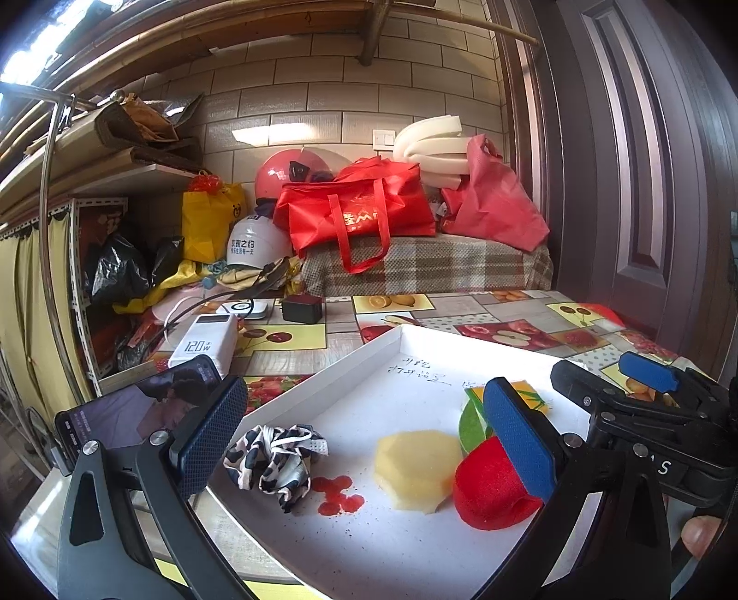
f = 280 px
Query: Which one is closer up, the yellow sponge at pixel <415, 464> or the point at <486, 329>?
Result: Pretty sure it's the yellow sponge at pixel <415, 464>.
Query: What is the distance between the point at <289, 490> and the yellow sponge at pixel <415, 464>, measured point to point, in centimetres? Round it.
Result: My estimate is 8 centimetres.
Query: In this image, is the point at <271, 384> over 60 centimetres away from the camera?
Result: No.
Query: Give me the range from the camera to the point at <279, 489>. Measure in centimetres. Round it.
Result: Looks like 14 centimetres.
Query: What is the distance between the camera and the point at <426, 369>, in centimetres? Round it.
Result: About 33 centimetres.
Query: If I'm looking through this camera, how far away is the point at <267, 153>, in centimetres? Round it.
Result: The depth is 90 centimetres.
